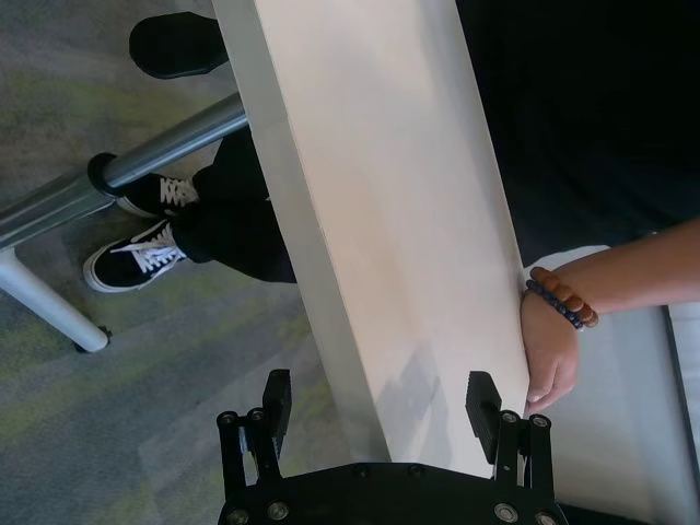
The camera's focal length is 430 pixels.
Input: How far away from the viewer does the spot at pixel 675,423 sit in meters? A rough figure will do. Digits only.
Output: 1.22
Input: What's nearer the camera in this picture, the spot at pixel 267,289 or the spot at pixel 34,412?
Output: spot at pixel 34,412
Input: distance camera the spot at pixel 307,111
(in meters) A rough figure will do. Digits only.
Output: 0.14
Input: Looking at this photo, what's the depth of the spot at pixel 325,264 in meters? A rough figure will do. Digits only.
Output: 0.14
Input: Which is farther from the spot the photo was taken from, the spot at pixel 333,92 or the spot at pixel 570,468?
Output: spot at pixel 570,468
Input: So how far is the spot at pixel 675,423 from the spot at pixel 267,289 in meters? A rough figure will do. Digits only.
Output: 1.24
